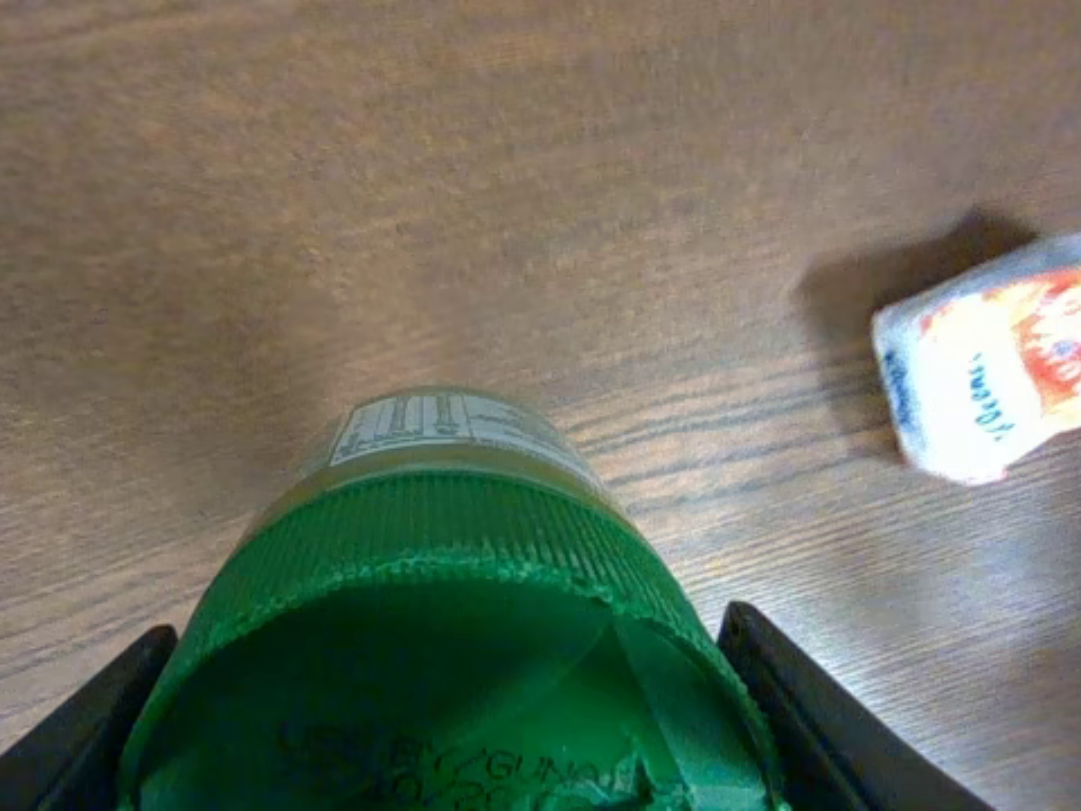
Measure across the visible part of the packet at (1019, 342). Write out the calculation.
True span ≈ 5.2 cm
Endpoints: (985, 263), (1058, 430)
Span in pixels = √((1058 − 985)² + (430 − 263)²) = 182 px
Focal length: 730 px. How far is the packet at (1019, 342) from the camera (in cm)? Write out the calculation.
Distance = focal length × true span / span in pixels = 730 × 5.2 / 182 = 20.9 cm
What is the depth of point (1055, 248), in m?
0.22
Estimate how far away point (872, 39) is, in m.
0.23
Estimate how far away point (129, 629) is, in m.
0.20
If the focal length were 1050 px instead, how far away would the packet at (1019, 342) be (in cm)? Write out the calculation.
Distance = focal length × true span / span in pixels = 1050 × 5.2 / 182 = 30.0 cm
